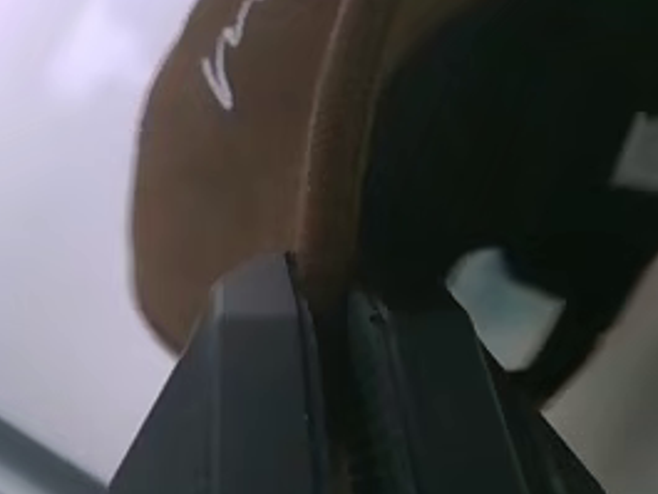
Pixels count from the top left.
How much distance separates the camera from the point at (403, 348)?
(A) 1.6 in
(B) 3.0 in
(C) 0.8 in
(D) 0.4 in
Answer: (B)
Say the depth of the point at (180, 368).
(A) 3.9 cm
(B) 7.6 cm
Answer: (B)
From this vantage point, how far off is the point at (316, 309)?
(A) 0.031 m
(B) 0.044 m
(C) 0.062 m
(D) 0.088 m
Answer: (D)
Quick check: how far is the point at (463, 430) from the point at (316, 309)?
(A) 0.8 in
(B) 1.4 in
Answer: (A)
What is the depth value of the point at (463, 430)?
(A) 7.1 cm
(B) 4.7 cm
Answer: (A)
